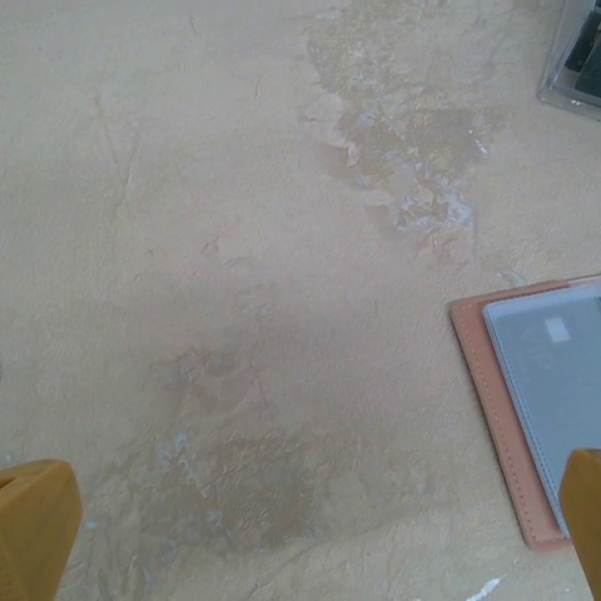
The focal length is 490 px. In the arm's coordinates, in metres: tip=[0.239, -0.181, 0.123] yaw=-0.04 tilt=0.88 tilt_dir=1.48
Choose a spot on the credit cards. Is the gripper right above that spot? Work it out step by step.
Credit cards: at (572, 382)
Going straight down, the gripper lands at: (296, 497)
Offset right in the picture ≈ 0.116 m
Offset up in the picture ≈ 0.046 m
Picture right, in the arm's axes = (cos(yaw), sin(yaw)) = (cos(-0.04), sin(-0.04)) = (0.999, -0.040)
Picture up, in the arm's axes = (-sin(yaw), cos(yaw)) = (0.040, 0.999)
Move = offset right · picture right + offset up · picture up = 0.116 · (0.999, -0.040) + 0.046 · (0.040, 0.999) = (0.118, 0.041) m
Goal = tip + move = (0.239, -0.181) + (0.118, 0.041) = (0.357, -0.140) m
Distance to move = √(0.118² + 0.041²) = 0.125 m
Lined up (within 0.02 m)? 0.125 ≥ 0.02, so no
